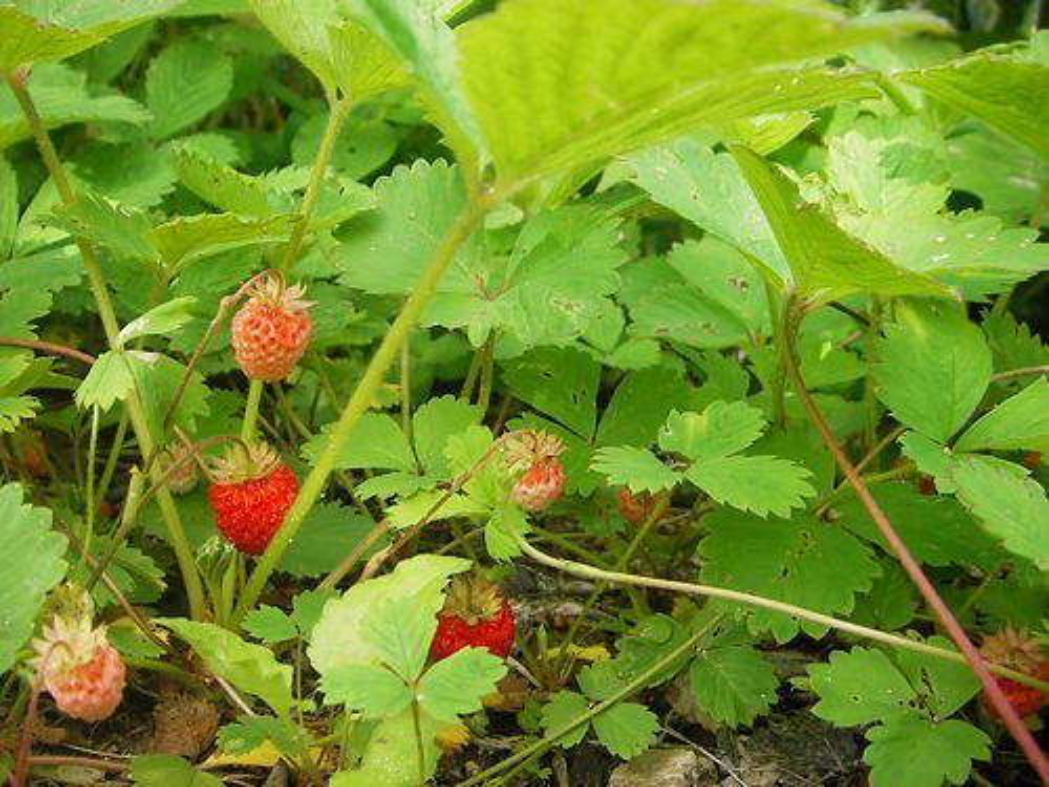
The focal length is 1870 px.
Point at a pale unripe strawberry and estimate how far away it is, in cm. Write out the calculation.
Location: (271, 330)
Opposite edges: (261, 380), (282, 280)
Size in pixels = √((282 - 261)² + (380 - 280)²) = 102 px
Physical size ≈ 1.4 cm
Distance from the camera = focal length · physical size / size in pixels = 1870 · 1.4 / 102 = 25.7 cm
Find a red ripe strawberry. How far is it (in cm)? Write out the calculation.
Location: (250, 496)
Opposite edges: (244, 552), (259, 443)
Size in pixels = √((259 - 244)² + (552 - 443)²) = 110 px
Physical size ≈ 1.6 cm
Distance from the camera = focal length · physical size / size in pixels = 1870 · 1.6 / 110 = 27.2 cm
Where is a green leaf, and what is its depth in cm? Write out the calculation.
Location: (821, 242)
Opposite edges: (733, 154), (945, 292)
Size in pixels = √((945 - 733)² + (292 - 154)²) = 253 px
Physical size ≈ 3.5 cm
Distance from the camera = focal length · physical size / size in pixels = 1870 · 3.5 / 253 = 25.9 cm
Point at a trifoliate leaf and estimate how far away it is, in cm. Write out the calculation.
Location: (785, 567)
Opposite edges: (699, 546), (869, 586)
Size in pixels = √((869 - 699)² + (586 - 546)²) = 175 px
Physical size ≈ 2.6 cm
Distance from the camera = focal length · physical size / size in pixels = 1870 · 2.6 / 175 = 27.8 cm
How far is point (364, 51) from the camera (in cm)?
26.7
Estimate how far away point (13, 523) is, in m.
0.241
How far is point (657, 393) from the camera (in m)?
0.296
